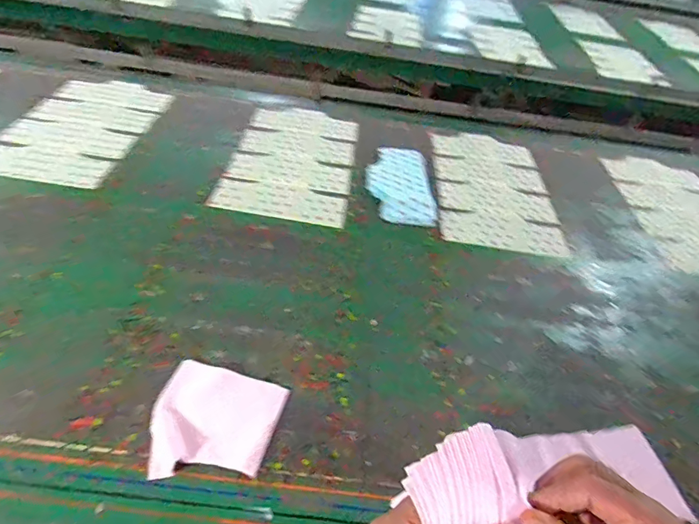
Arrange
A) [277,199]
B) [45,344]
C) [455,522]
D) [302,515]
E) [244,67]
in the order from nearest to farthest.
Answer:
[455,522], [302,515], [45,344], [277,199], [244,67]

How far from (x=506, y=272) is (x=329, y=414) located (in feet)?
1.551

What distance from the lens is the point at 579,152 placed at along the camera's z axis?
1216mm

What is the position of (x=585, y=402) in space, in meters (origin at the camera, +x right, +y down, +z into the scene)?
(0.398, 0.238, 0.718)

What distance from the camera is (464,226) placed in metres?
0.979

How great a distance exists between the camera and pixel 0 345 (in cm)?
61.9

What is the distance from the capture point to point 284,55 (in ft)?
4.699

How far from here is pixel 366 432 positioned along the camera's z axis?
0.604m

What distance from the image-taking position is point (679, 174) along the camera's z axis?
1267mm

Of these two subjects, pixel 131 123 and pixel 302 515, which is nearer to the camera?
pixel 302 515

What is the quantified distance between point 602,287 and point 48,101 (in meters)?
1.468

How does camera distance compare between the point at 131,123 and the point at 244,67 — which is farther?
the point at 244,67

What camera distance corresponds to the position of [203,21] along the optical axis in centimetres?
174.1

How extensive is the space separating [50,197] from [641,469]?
1189 mm

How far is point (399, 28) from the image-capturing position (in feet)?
7.902

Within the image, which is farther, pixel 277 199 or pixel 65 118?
pixel 65 118

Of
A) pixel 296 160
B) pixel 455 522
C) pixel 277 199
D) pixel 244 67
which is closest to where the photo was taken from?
pixel 455 522

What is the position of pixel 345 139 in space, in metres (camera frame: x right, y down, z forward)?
(-0.012, -0.347, 1.172)

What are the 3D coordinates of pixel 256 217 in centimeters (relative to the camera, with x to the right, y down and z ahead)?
(-20.6, -9.8, 91.2)

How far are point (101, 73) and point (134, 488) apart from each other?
1.390 m

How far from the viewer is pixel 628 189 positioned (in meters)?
1.176

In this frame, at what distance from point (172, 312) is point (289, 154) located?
1.835 feet

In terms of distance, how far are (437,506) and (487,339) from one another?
0.481 metres
